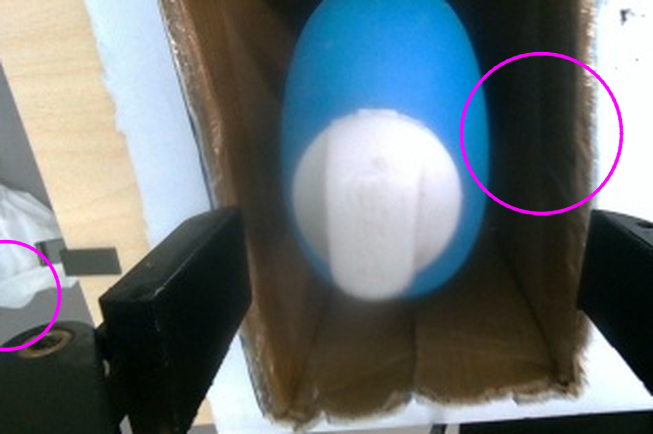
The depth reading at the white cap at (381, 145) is 3 inches.
